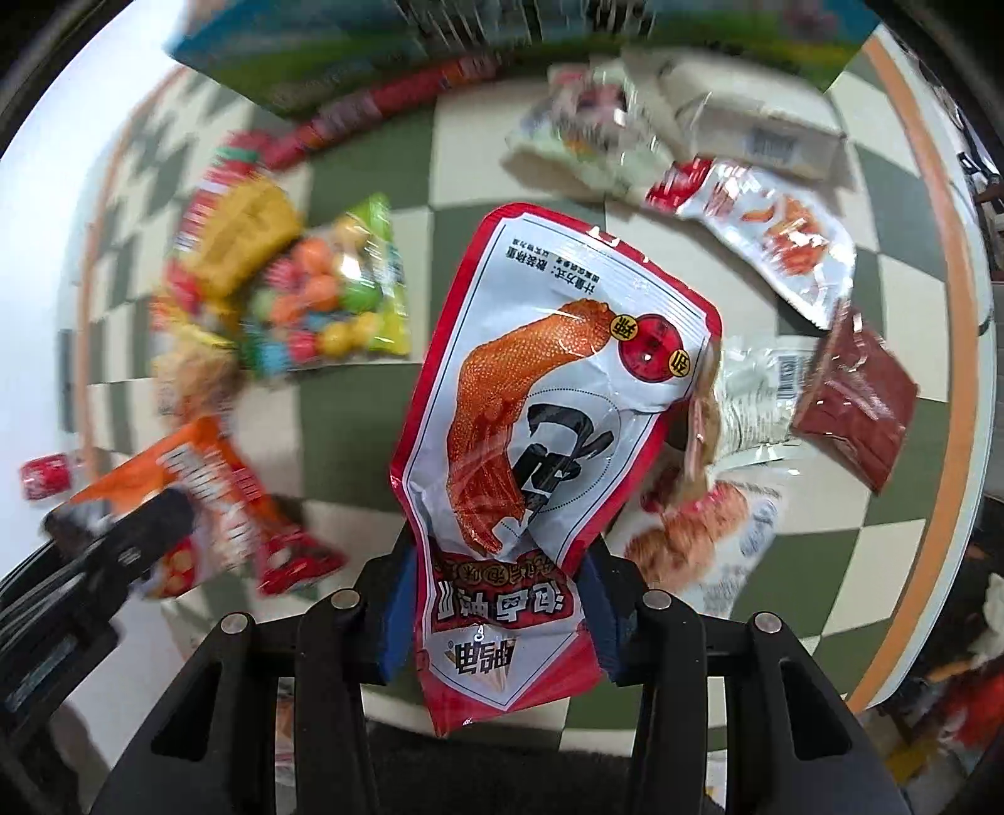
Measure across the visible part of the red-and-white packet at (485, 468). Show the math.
Real span ≈ 6.4 cm
Edges: (400, 438), (613, 513)
Span in the image = √((613 − 400)² + (513 − 438)²) = 226 px
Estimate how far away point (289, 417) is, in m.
0.234
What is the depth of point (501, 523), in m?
0.107
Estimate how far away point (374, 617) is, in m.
0.075
